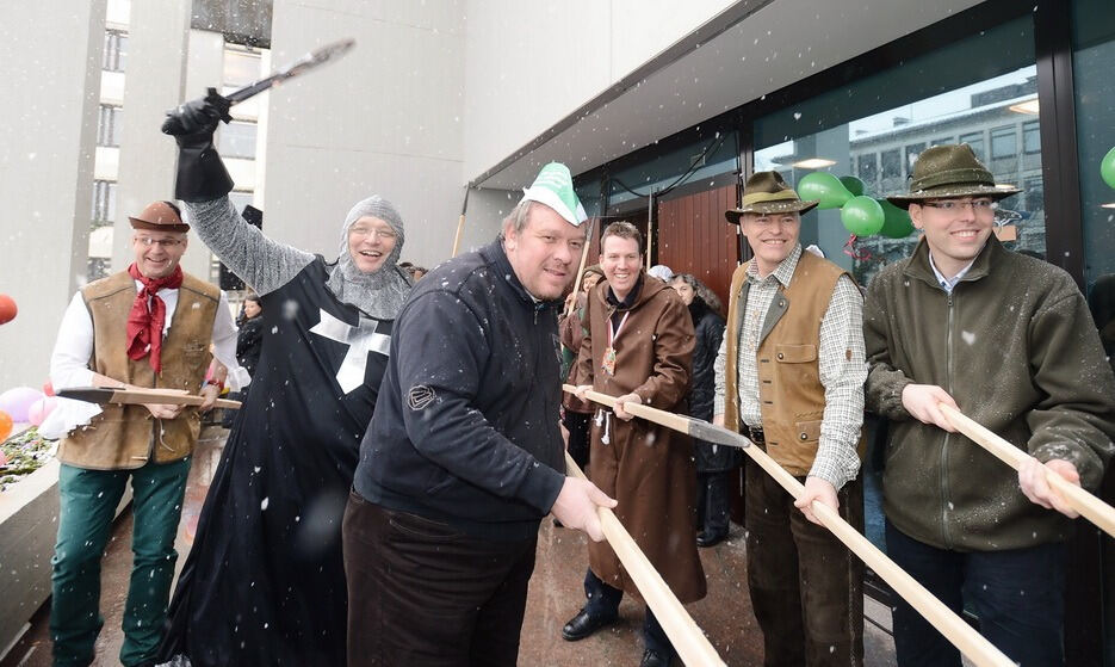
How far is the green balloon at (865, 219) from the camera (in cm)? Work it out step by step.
Opposite edges: (840, 216), (885, 216)
Actual size ≈ 23.4 cm
Size in the image = 885 − 840 = 45 px
Focal length ≈ 570 px
Distance = focal length × actual size / size in the image = 570 × 23.4 / 45 = 296.4 cm
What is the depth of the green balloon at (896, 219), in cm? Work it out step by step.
Opposite edges: (886, 199), (886, 238)
Actual size ≈ 20.7 cm
Size in the image = 238 − 199 = 39 px
Distance = focal length × actual size / size in the image = 570 × 20.7 / 39 = 302.5 cm
